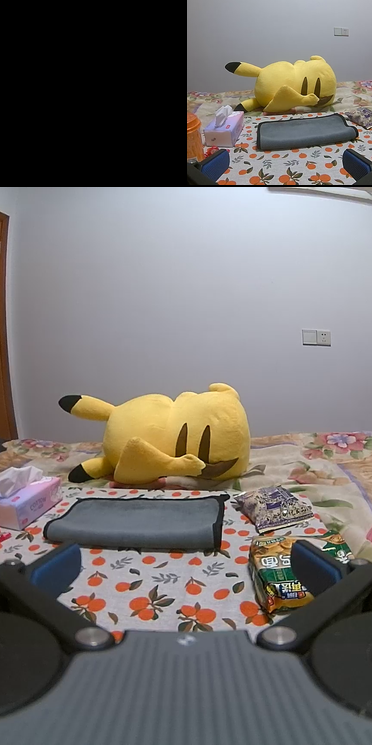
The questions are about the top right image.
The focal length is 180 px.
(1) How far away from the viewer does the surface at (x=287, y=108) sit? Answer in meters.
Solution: 0.74 m
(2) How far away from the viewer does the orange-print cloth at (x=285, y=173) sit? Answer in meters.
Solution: 0.37 m
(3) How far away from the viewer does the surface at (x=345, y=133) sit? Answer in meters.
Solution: 0.49 m
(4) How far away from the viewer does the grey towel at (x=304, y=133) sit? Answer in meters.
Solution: 0.52 m
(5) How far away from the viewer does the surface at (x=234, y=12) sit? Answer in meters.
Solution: 1.69 m
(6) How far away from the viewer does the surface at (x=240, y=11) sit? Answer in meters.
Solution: 1.69 m
